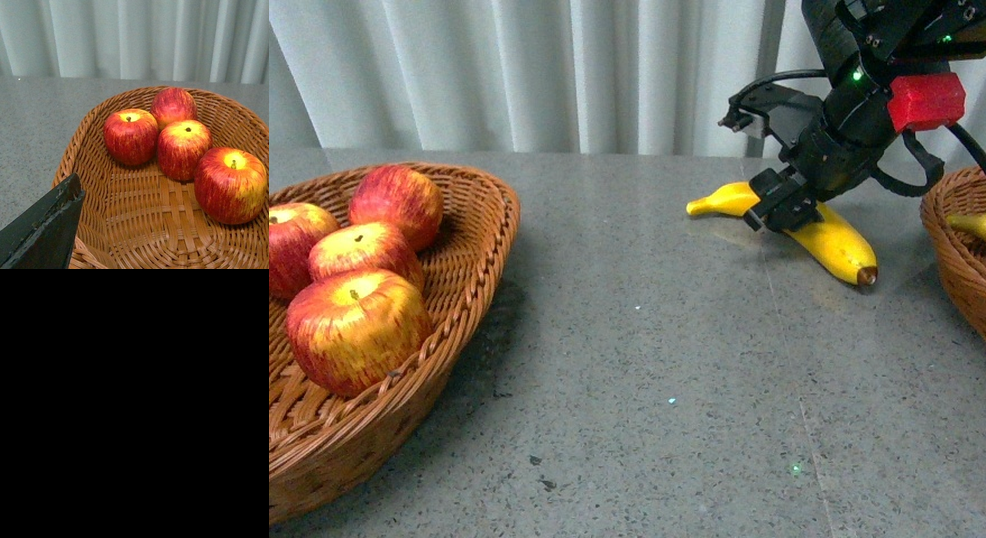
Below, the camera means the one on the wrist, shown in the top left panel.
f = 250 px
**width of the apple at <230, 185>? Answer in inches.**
about 2.6 inches

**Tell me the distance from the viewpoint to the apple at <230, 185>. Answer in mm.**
about 213 millimetres

